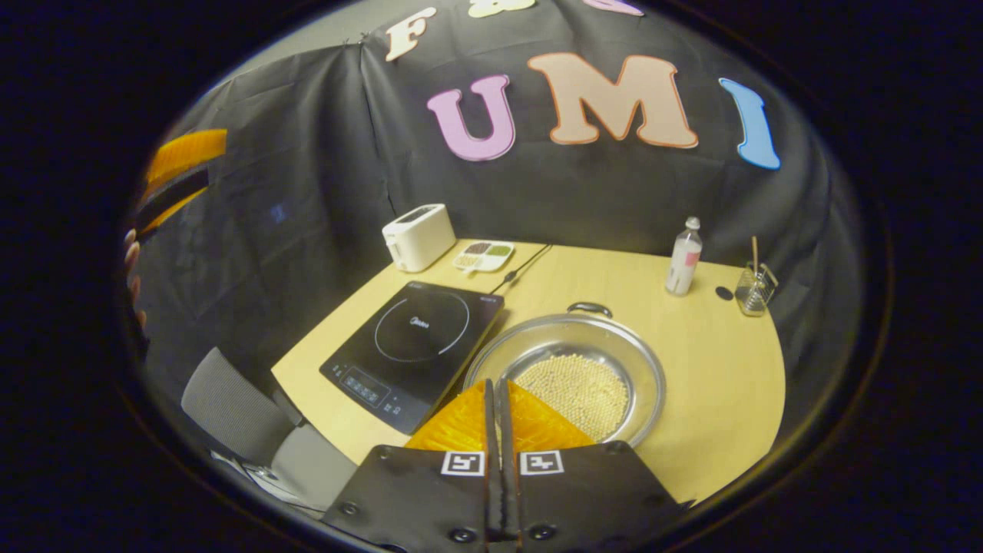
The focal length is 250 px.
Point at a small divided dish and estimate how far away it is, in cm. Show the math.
Location: (481, 256)
Edges: (457, 256), (510, 256)
Apparent span = 510 − 457 = 53 px
Real span ≈ 16.6 cm
Distance from the camera = focal length × real span ÷ apparent span = 250 × 16.6 ÷ 53 = 78.3 cm
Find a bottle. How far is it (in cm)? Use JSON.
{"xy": [683, 257], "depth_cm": 41.1}
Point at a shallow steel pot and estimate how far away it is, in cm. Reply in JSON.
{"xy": [614, 360], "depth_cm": 35.2}
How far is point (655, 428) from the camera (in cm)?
23.9
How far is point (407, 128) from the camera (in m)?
0.67
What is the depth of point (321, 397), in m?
0.37
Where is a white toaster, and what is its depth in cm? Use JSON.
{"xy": [418, 236], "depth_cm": 67.5}
